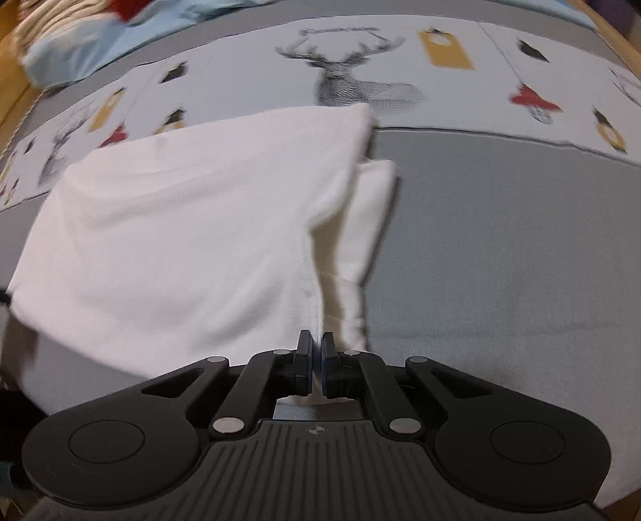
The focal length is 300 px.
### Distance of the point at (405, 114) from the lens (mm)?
286 mm

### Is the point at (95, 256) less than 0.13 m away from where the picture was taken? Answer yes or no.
no

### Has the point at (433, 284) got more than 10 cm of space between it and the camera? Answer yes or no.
yes

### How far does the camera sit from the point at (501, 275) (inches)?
8.3 in

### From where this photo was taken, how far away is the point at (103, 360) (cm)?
23.8 cm

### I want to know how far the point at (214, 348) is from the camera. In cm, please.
18.8 cm

